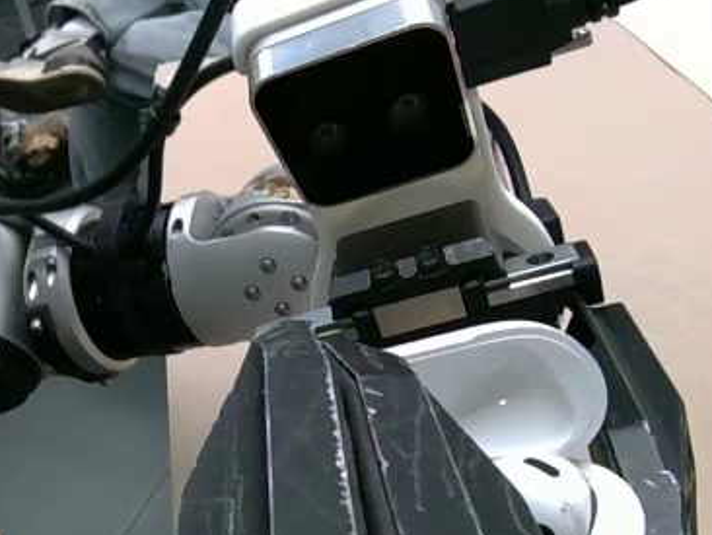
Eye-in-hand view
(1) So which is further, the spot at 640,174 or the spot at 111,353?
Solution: the spot at 640,174
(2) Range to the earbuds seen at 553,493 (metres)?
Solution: 0.110 m
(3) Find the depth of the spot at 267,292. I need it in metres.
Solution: 0.269 m
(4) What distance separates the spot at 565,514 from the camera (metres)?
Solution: 0.108 m
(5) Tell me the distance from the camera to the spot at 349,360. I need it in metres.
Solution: 0.082 m
